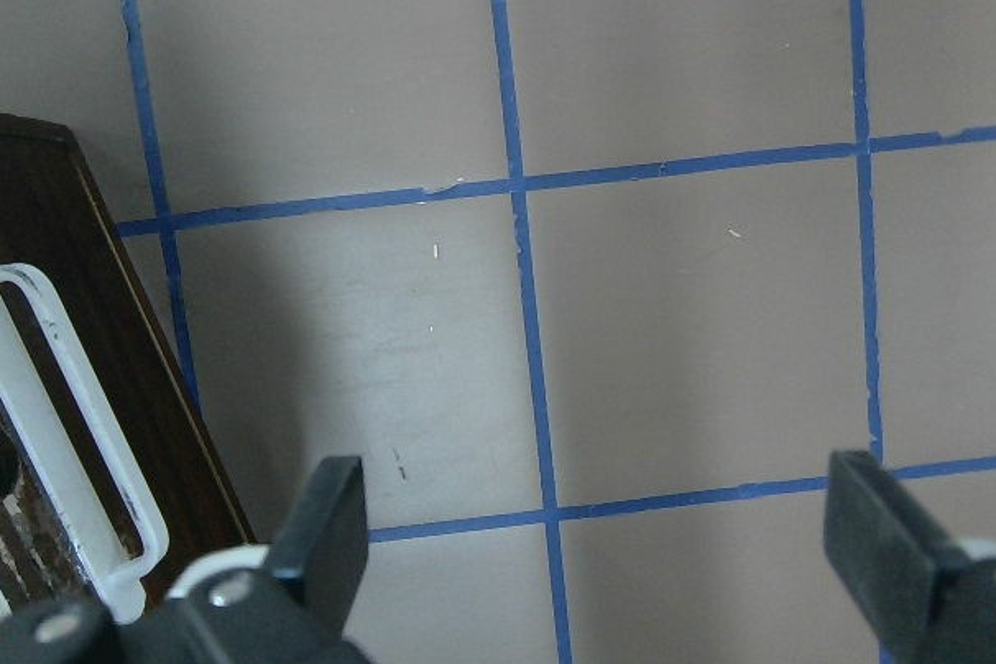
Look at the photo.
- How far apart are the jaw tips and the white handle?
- 32.7 cm.
